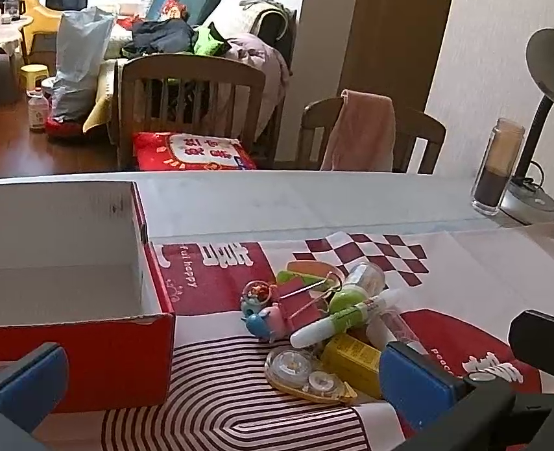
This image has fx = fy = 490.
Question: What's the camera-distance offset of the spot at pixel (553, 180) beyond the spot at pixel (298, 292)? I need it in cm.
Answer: 53.5 centimeters

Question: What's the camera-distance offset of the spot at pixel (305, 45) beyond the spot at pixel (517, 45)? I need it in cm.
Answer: 117.4 centimeters

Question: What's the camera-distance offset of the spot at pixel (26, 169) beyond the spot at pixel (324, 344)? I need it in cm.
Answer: 174.5 centimeters

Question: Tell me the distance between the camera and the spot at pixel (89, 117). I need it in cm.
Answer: 209.3 centimeters

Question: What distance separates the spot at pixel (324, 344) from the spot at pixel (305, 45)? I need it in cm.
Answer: 208.7 centimeters

